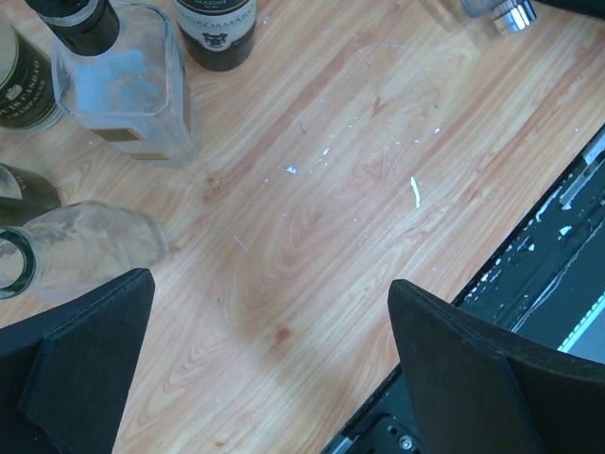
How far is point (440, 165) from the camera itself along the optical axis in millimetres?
457

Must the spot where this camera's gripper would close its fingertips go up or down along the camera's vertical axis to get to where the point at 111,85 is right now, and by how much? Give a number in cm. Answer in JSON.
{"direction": "up", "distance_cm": 9.7}

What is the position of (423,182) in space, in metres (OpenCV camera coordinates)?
(0.129, -0.049, 0.454)

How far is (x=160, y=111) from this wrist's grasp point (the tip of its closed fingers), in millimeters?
144

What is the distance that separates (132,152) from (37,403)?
0.927ft

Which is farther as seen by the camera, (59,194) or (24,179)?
(59,194)

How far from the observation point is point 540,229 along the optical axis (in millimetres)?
474

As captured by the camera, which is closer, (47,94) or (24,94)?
(24,94)

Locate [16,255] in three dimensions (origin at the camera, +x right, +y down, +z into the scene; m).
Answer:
(-0.116, 0.012, 0.156)

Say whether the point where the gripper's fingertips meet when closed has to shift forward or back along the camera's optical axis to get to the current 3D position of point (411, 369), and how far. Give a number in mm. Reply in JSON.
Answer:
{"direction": "back", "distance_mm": 22}

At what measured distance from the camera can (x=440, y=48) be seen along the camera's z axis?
460 mm

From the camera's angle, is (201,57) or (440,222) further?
(440,222)

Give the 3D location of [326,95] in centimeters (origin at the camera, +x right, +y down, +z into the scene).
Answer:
(2.5, -14.0, 43.9)

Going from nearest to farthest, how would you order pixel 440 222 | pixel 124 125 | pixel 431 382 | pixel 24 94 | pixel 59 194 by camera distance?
pixel 431 382
pixel 124 125
pixel 24 94
pixel 59 194
pixel 440 222

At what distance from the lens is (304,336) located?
1.415ft

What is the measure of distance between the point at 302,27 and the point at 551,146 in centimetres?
30.6

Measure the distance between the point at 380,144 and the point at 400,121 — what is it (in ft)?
0.110

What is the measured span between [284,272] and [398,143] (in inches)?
7.33

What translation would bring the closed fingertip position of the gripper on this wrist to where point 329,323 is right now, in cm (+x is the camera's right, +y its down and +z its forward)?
(4.0, 8.2, 28.7)

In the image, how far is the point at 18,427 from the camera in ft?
0.227

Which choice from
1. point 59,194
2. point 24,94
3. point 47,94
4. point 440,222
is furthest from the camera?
point 440,222

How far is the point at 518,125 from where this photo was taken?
472mm

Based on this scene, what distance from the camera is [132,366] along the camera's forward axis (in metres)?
0.128

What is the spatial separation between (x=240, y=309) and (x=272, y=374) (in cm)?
7.6

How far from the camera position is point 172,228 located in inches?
16.22

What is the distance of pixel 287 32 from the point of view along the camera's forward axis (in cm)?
43.4

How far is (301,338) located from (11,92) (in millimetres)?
344
